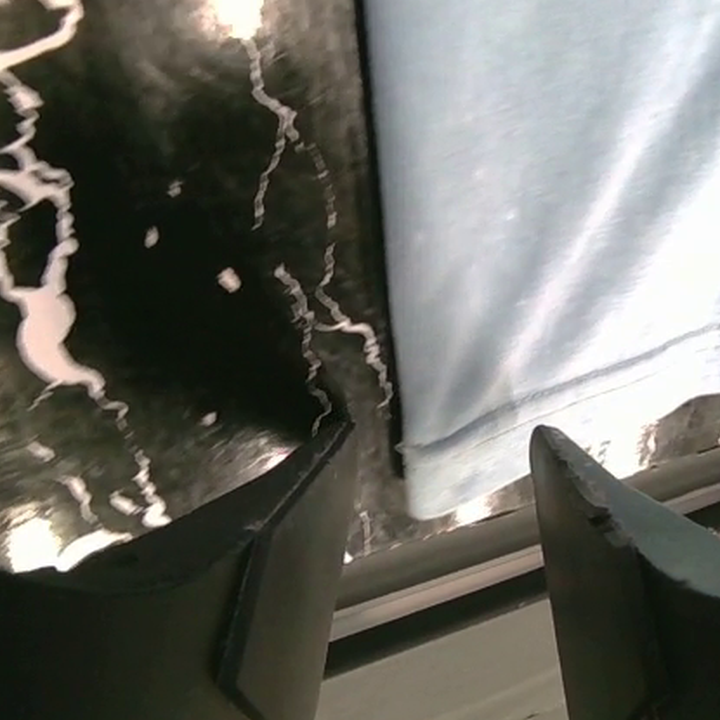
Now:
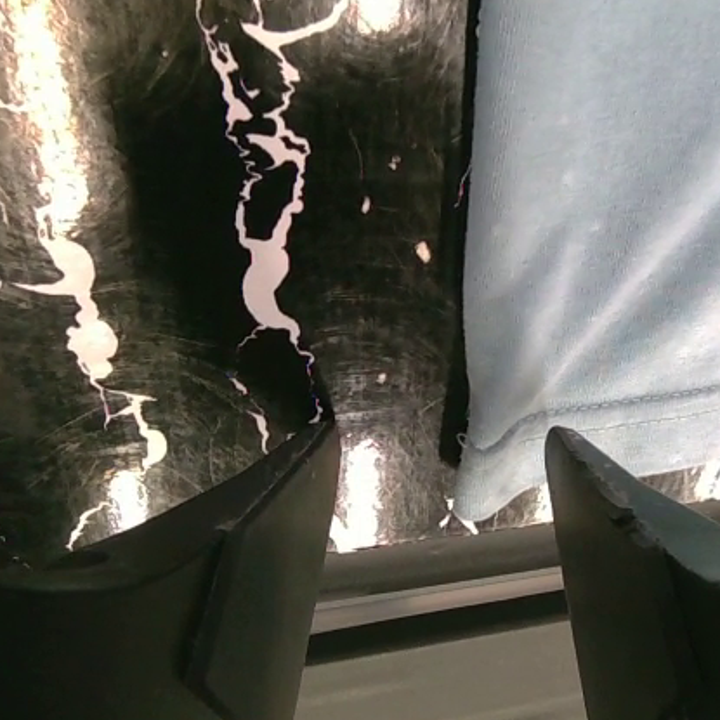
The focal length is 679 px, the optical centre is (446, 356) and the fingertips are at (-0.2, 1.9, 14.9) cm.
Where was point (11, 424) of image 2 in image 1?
out of view
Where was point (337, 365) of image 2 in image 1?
[154, 413]
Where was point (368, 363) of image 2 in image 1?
[189, 406]
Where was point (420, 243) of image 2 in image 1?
[225, 271]
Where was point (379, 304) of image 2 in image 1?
[189, 342]
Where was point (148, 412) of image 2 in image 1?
out of view
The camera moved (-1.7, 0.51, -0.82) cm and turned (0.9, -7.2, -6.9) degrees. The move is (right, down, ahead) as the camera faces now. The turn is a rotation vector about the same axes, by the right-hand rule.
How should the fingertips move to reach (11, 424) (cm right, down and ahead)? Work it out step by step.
Same point in image 1: out of view, so can't triangulate
Depth by eye ≈ 12.9 cm
Right of the camera = (x − centre x) × depth ÷ focal length = (11 − 446) × 12.9 ÷ 679 = -8.3 cm
Down from the camera = (y − centre y) × depth ÷ focal length = (424 − 356) × 12.9 ÷ 679 = 1.3 cm
Offset = (right, down, depth) − fingertips = (-8.3, 1.3, 12.9) − (-0.2, 1.9, 14.9) = (-8.1, -0.6, -2.0) cm
If I closed now, would that point be between the fingertips? no
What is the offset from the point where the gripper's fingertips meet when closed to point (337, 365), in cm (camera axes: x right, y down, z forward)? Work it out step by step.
Same point in image 1: (154, 413)
Lens distortion: small
Without the rotation = (154, 413) rotated by (-0.9, 7.2, 6.9) degrees = (245, 392)
Disparity in x = 245 − 337 = -92 px
Pixels from centre = 245 − 446 = -201 px
Depth = (focal length × move right − pixels from centre × move ahead) ÷ disparity = (679 × (-1.7) − (-201) × (-0.82)) ÷ (-92) = (-1154.3 − 164.82) ÷ (-92) = -1319.12 ÷ (-92) = 14.3 cm
Right of the camera = (x − centre x) × depth ÷ focal length = (337 − 446) × 14.3 ÷ 679 = -2.3 cm
Down from the camera = (y − centre y) × depth ÷ focal length = (365 − 356) × 14.3 ÷ 679 = 0.2 cm
Offset = (right, down, depth) − fingertips = (-2.3, 0.2, 14.3) − (-0.2, 1.9, 14.9) = (-2.1, -1.7, -0.6) cm
If I closed now, would that point be between the fingertips? maybe
